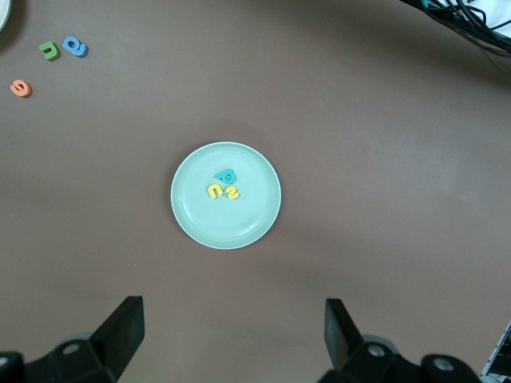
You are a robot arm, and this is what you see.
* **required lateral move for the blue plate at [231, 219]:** Left
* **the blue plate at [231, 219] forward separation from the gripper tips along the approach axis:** 421 millimetres
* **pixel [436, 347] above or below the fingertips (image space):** Below
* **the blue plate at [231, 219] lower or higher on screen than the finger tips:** Higher
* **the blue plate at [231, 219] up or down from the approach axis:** Down
